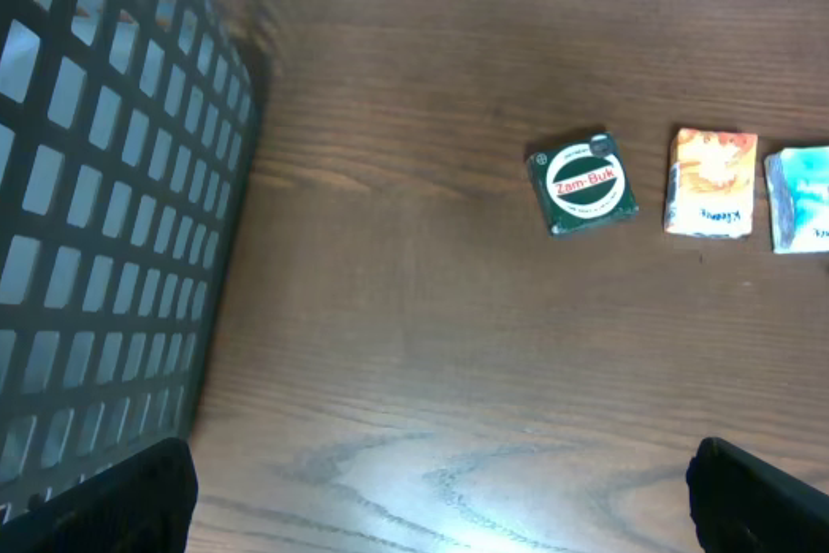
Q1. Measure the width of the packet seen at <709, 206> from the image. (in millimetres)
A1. 56 mm

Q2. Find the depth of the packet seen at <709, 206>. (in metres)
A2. 0.361 m

